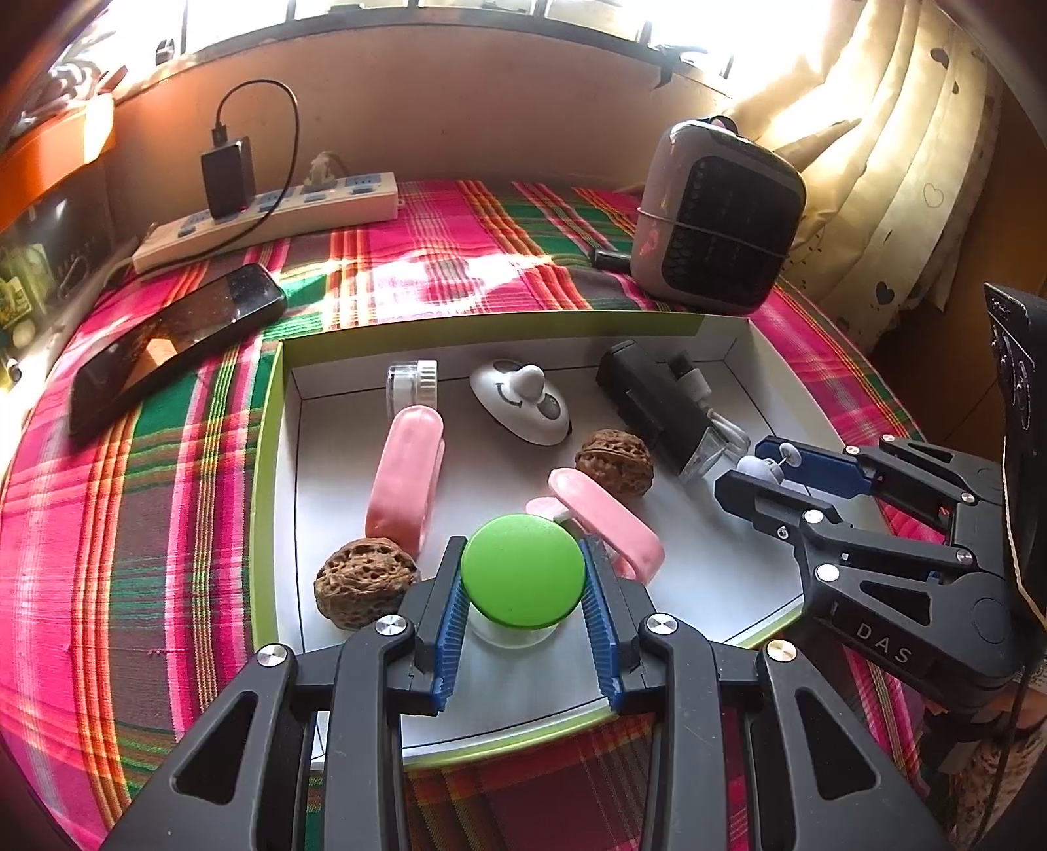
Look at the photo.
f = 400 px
Input: What depth would a depth sensor at the camera report for the green lid?
Output: 4 inches
Input: Quick check: width of the white round gadget?
Output: 1 inch
Input: If I'm looking through this camera, how far away is the charger?
Output: 8 inches
